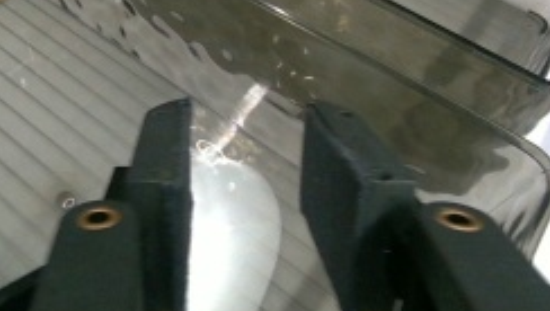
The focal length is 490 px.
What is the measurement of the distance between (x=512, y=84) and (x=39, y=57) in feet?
0.650

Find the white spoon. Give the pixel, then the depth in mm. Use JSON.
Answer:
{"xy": [235, 235], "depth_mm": 196}

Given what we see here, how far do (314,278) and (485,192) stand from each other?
6.8cm

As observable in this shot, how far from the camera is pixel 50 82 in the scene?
21.6cm

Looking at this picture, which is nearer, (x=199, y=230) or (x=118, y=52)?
(x=199, y=230)

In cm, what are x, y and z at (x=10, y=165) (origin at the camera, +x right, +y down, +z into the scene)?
(-11.0, 0.5, 19.2)

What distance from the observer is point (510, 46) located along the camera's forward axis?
279mm

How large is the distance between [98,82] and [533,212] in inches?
6.96

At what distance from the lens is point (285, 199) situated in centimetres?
20.8

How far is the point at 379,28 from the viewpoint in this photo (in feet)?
0.555

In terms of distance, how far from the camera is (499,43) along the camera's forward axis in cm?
27.9

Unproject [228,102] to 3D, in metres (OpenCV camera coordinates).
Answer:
(-0.021, -0.024, 0.220)

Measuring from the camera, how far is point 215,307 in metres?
0.181

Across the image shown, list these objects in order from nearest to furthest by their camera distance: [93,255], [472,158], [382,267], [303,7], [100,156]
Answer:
1. [93,255]
2. [382,267]
3. [472,158]
4. [303,7]
5. [100,156]

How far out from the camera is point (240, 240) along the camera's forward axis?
0.196 metres

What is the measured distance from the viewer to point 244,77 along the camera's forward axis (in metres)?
0.201

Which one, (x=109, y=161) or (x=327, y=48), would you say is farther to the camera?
(x=109, y=161)
